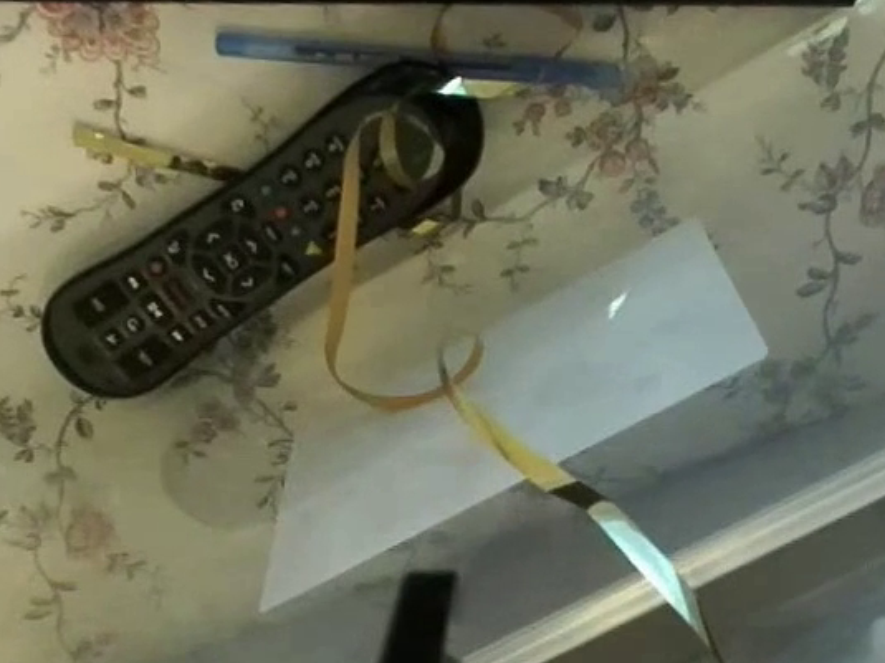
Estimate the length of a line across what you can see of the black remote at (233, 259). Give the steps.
Physical size ≈ 19.8 cm
Edges: (64, 377), (469, 97)
Apparent size = √((469 - 64)² + (377 - 97)²) = 492 px
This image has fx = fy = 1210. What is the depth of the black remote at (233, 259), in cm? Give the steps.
Distance from the camera = focal length · physical size / apparent size = 1210 · 19.8 / 492 = 48.7 cm
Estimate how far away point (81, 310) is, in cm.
47.6
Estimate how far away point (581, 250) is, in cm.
49.2
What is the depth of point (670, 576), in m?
0.271
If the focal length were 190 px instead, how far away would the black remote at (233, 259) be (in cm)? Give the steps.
Distance from the camera = focal length · physical size / apparent size = 190 · 19.8 / 492 = 7.6 cm
